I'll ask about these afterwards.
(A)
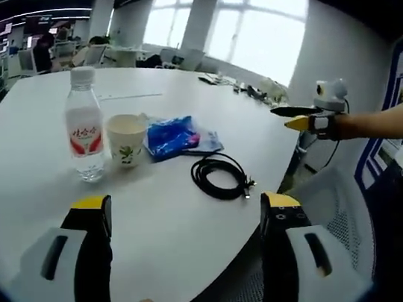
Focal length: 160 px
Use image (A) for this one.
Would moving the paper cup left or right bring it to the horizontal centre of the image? right
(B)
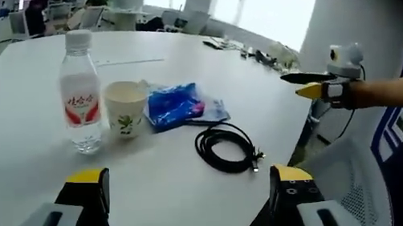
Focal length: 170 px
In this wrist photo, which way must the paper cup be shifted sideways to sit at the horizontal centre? right
